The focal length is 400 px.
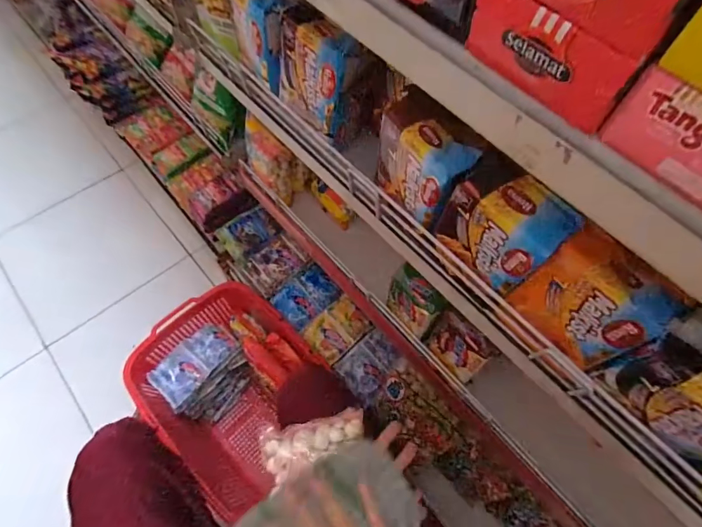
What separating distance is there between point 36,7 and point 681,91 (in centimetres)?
170.0

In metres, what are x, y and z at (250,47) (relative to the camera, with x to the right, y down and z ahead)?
(-0.104, -0.224, 0.412)

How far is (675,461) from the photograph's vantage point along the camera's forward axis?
0.28 metres

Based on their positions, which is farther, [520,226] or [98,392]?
[98,392]

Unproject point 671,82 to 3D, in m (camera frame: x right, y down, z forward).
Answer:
(0.120, -0.068, 0.149)

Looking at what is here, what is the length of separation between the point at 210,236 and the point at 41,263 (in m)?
0.62

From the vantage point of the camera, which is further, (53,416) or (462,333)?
(53,416)

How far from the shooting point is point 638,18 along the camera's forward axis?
14.4 centimetres

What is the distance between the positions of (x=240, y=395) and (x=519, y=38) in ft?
3.02

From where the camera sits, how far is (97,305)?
1294 mm

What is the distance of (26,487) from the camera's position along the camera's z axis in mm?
853

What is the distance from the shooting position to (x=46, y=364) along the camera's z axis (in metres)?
0.94

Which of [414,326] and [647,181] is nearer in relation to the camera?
[647,181]

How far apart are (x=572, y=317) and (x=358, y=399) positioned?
1.886 feet

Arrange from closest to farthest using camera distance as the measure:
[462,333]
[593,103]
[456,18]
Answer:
1. [593,103]
2. [456,18]
3. [462,333]

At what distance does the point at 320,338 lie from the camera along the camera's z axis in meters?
0.84

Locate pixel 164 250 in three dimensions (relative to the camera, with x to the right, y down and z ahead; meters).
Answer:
(-0.649, -0.045, 1.382)

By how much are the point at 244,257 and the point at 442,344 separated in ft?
1.72

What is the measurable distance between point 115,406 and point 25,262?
19.21 inches

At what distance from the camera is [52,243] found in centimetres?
118.0

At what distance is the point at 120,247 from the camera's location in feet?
4.33

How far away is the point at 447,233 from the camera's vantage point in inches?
12.97

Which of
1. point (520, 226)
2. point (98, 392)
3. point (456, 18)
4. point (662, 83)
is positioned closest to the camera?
point (662, 83)
